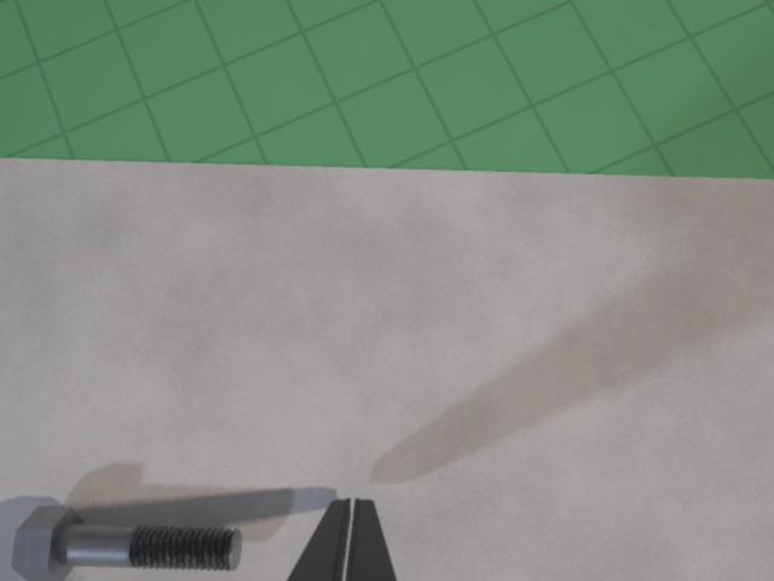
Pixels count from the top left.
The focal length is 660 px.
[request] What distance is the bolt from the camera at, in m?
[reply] 0.159
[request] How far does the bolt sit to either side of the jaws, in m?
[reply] left by 0.057
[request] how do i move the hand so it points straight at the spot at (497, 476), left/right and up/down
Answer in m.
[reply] right by 0.037 and up by 0.004
